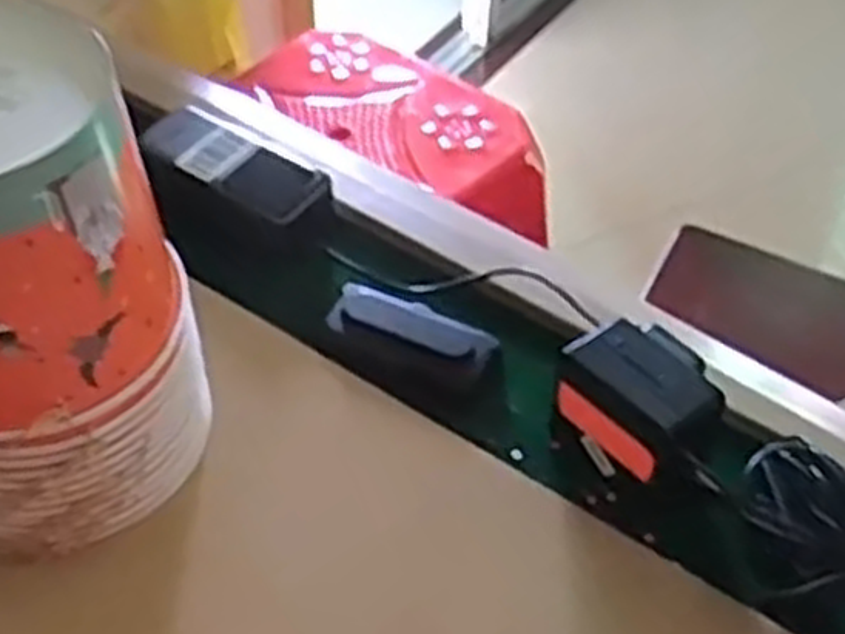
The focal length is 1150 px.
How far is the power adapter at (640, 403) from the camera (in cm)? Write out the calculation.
Edge pixels: (573, 340), (697, 451)
Real span ~ 8.8 cm
Span in pixels = sqrt((697 - 573)**2 + (451 - 340)**2) = 166 px
Depth = focal length * real span / span in pixels = 1150 * 8.8 / 166 = 61.0 cm
